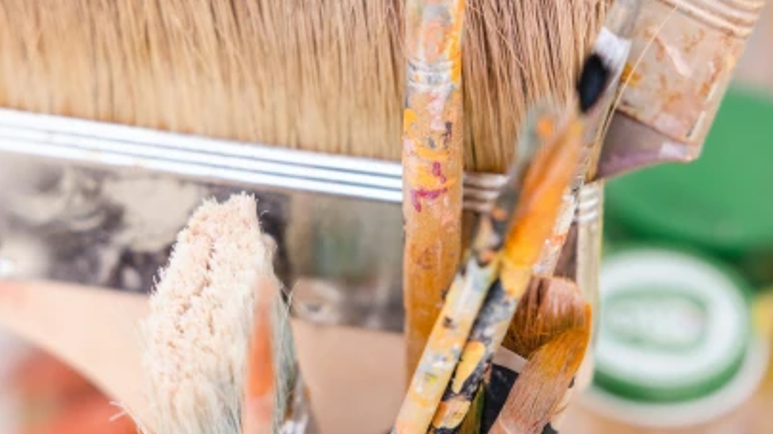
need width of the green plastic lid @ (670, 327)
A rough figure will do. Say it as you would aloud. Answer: Five centimetres
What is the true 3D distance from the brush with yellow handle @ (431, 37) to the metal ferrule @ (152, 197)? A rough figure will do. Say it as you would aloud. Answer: Nine centimetres
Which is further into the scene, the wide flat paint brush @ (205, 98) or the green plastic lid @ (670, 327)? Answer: The green plastic lid
